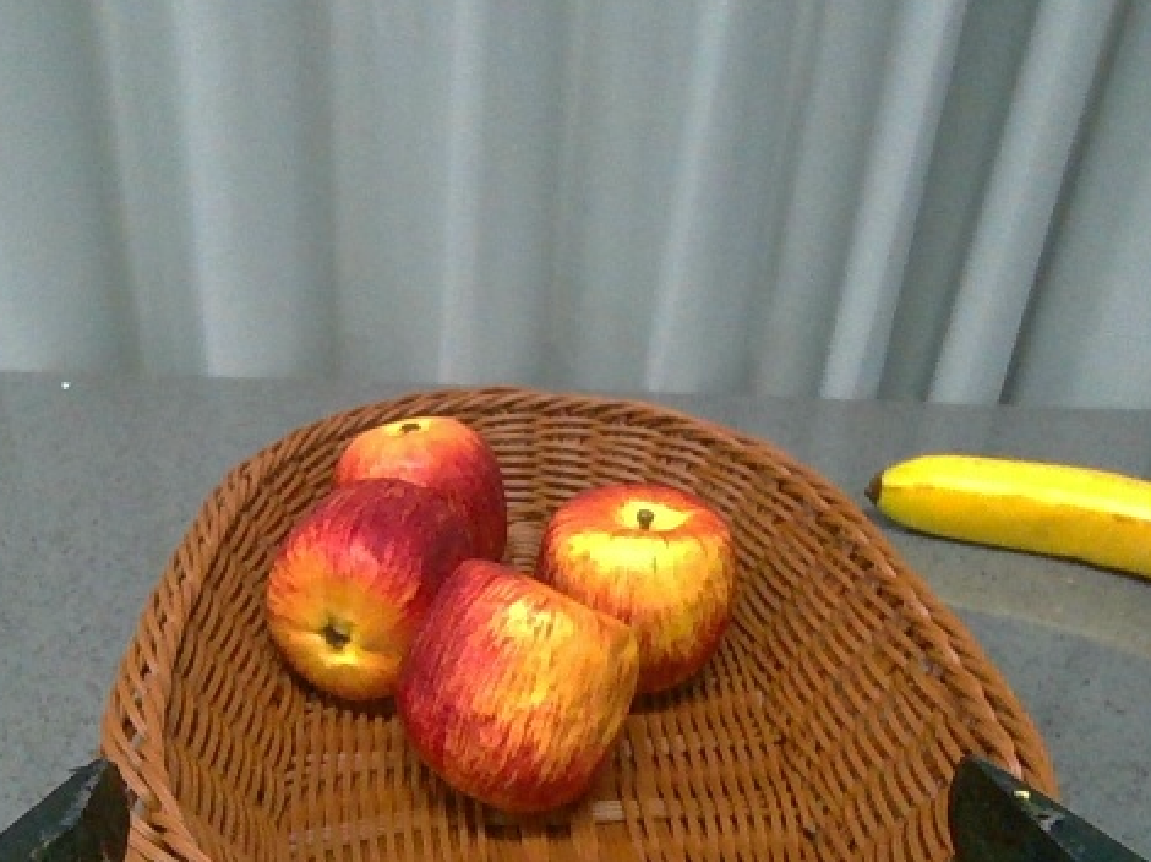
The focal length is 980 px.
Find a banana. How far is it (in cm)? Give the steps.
Position in the image: (1095, 517)
Opposite edges: (1040, 551), (1062, 466)
Apparent span = √((1062 - 1040)² + (551 - 466)²) = 88 px
True span ≈ 4.1 cm
Depth = focal length × true span / apparent span = 980 × 4.1 / 88 = 45.7 cm
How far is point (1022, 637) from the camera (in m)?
0.405
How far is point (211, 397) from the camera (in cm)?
64.4
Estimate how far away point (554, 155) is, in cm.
62.2
